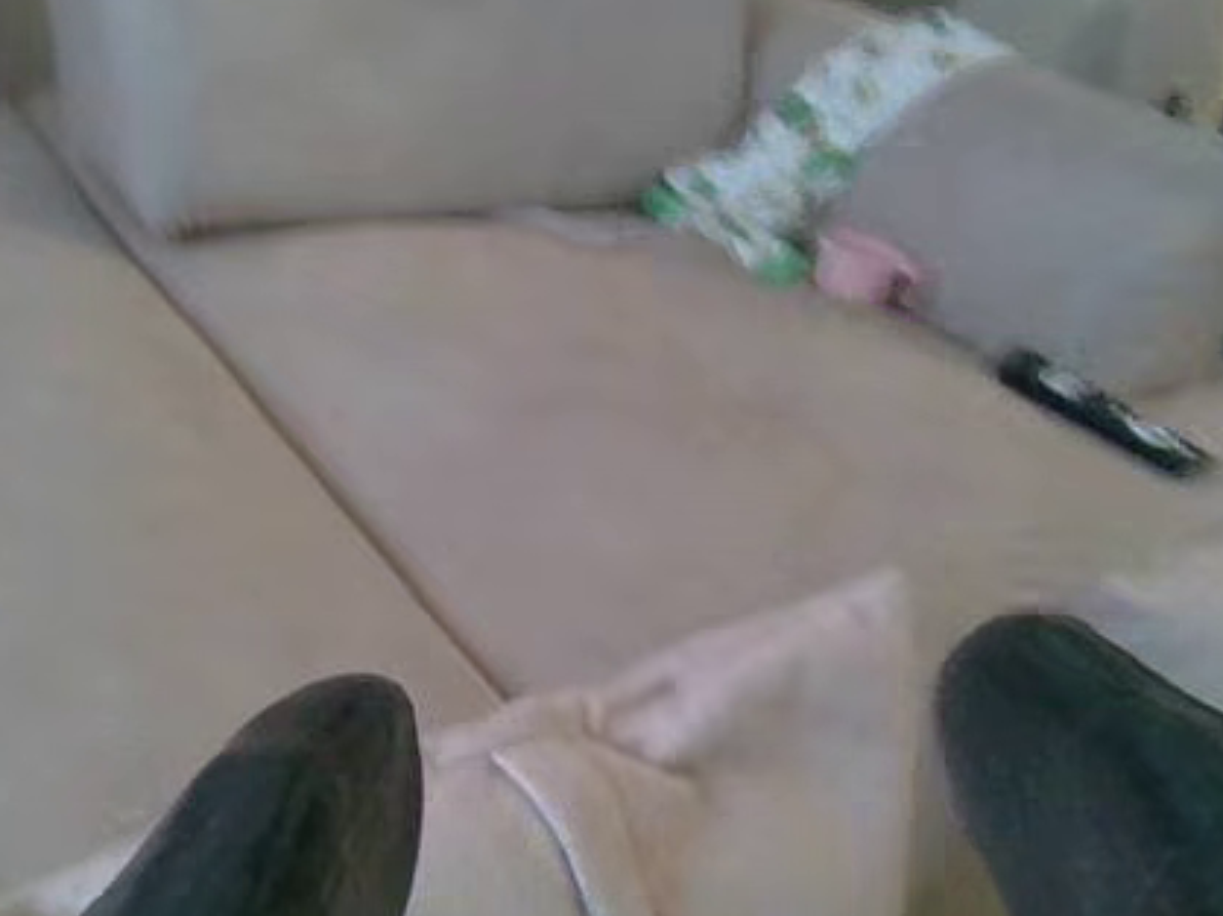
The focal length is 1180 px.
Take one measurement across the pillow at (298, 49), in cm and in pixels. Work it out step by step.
Real span ≈ 56.5 cm
Endpoints: (57, 49), (741, 49)
Span in the image = 741 − 57 = 684 px
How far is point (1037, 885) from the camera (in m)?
0.09
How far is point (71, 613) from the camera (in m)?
0.49
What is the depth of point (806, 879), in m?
0.29
